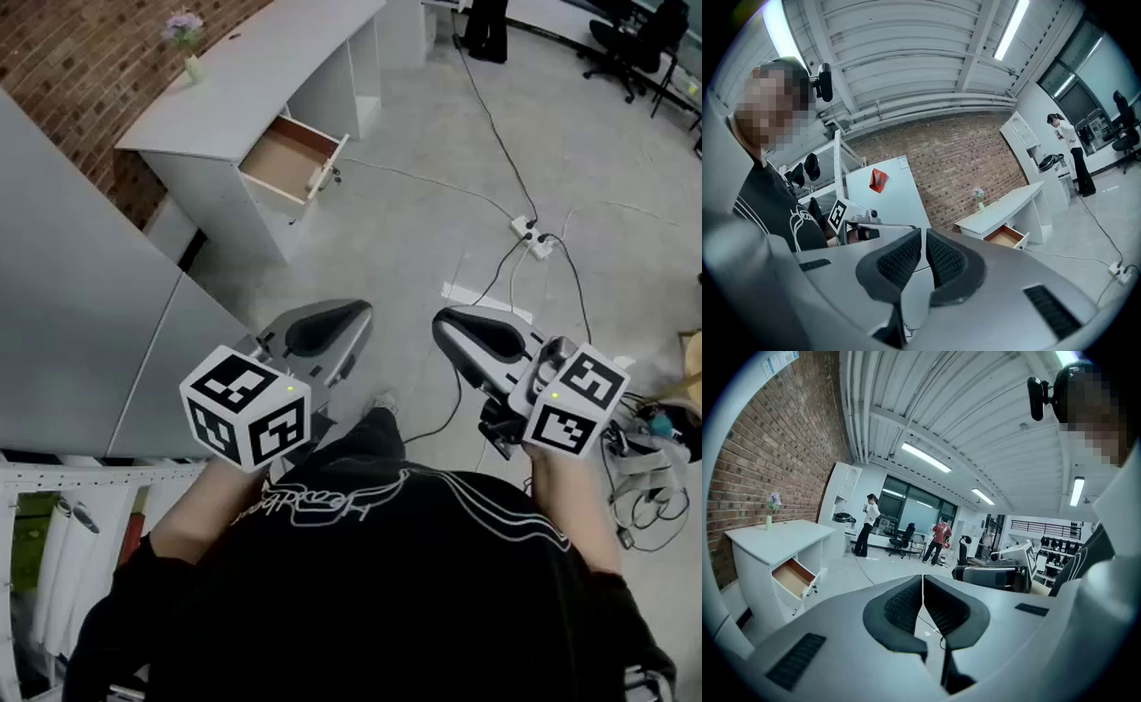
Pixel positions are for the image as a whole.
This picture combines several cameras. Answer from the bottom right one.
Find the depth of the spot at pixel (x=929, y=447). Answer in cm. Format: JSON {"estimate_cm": 217.9}
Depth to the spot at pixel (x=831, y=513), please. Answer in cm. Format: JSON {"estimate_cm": 169.9}
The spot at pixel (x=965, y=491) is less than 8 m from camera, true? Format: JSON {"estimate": true}
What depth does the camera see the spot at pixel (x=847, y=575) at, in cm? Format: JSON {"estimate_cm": 148.5}
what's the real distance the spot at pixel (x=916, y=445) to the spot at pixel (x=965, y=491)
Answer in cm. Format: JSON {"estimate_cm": 267.2}
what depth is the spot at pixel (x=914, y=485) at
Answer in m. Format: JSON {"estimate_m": 4.175}
